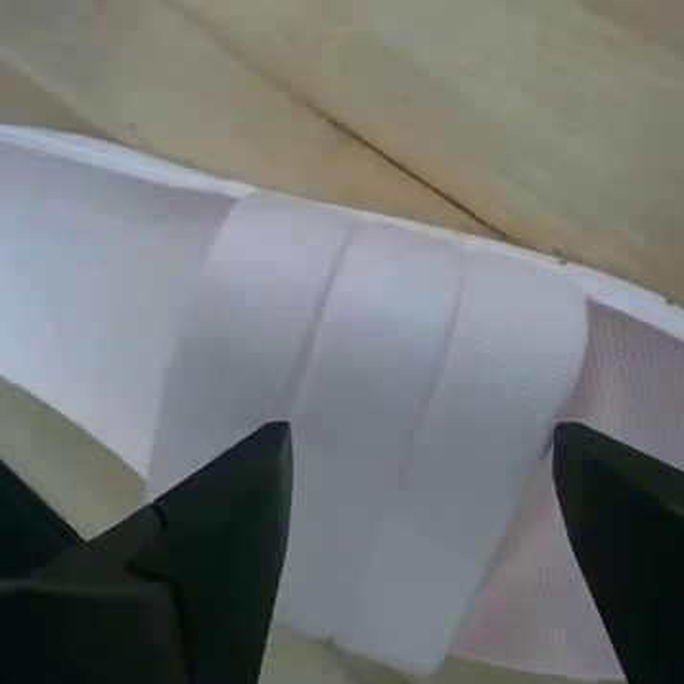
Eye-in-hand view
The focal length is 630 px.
Robot, is the broad strap located at [384, 364] under 0.9 centimetres from your finger tips?
(A) No (B) Yes
Answer: A
